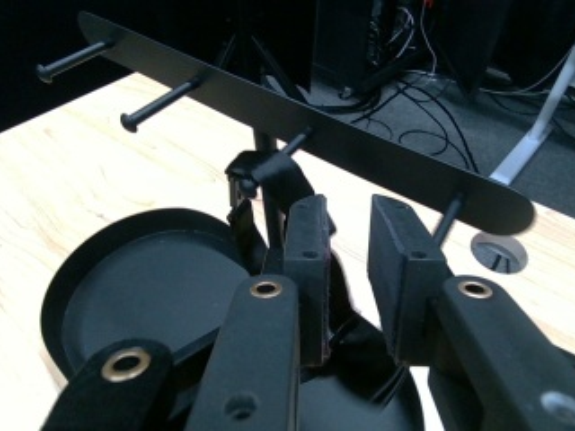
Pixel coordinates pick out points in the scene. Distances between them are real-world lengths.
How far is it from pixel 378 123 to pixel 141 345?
1.584 metres

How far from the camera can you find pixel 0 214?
0.403 meters

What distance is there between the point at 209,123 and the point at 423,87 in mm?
1488

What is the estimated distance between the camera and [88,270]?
344 millimetres

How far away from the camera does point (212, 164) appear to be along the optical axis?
17.37 inches

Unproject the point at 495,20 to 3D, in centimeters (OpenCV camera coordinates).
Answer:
(66.2, -62.3, 119.2)

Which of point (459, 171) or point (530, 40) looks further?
point (530, 40)

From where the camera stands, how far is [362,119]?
61.57 inches

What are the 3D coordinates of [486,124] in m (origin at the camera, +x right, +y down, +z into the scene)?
(0.800, -0.366, 1.513)

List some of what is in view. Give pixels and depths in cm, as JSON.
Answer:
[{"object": "black watch strap", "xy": [263, 171], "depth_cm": 14.7}]

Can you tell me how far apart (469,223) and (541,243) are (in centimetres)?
26.1

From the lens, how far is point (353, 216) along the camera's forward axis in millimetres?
377

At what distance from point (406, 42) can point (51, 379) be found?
5.753 ft

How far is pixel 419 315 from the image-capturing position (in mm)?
78

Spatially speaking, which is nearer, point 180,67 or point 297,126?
point 297,126

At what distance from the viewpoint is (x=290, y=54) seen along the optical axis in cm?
144.7

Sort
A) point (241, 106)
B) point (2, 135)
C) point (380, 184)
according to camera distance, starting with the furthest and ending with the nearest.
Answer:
point (2, 135) → point (241, 106) → point (380, 184)

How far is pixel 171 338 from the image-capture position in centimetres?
29.9
